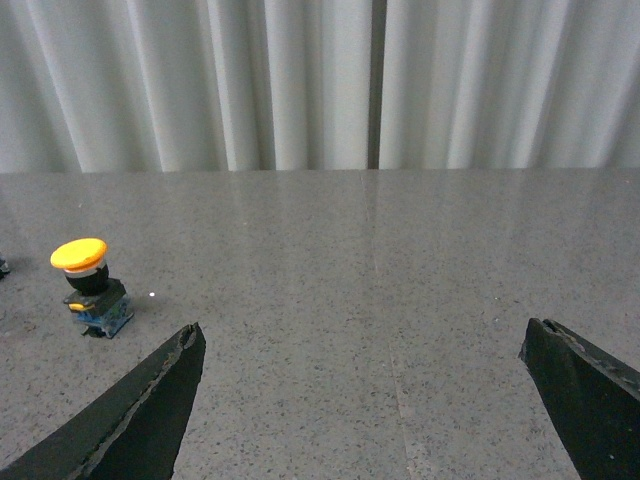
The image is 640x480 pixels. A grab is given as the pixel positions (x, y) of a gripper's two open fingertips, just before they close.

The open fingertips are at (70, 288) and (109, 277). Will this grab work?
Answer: No

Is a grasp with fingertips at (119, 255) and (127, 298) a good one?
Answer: No

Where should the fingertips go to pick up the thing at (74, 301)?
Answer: [[47, 296], [129, 270]]

